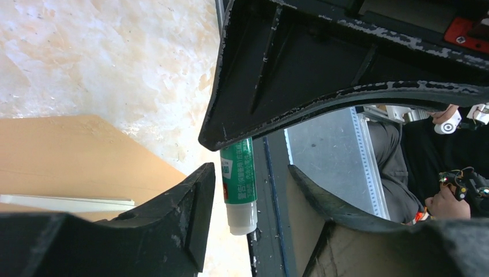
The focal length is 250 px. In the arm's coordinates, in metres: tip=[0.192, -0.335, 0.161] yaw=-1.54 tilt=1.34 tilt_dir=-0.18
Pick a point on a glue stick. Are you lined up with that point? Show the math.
Glue stick: at (236, 154)
Spot straight below the gripper: (248, 170)
Offset right in the image ≈ -0.015 m
Offset up in the image ≈ 0.005 m
Image right, in the arm's axes = (cos(yaw), sin(yaw)) = (cos(-1.54), sin(-1.54)) = (0.031, -1.000)
Image up, in the arm's axes = (-sin(yaw), cos(yaw)) = (1.000, 0.031)
Move = offset right × image right + offset up × image up = -0.015 × (0.031, -1.000) + 0.005 × (1.000, 0.031) = (0.005, 0.015) m
Target = tip + move = (0.192, -0.335) + (0.005, 0.015) = (0.197, -0.320) m
Distance to move = √(0.005² + 0.015²) = 0.016 m
Lined up (within 0.02 m)? 0.016 < 0.02, so yes
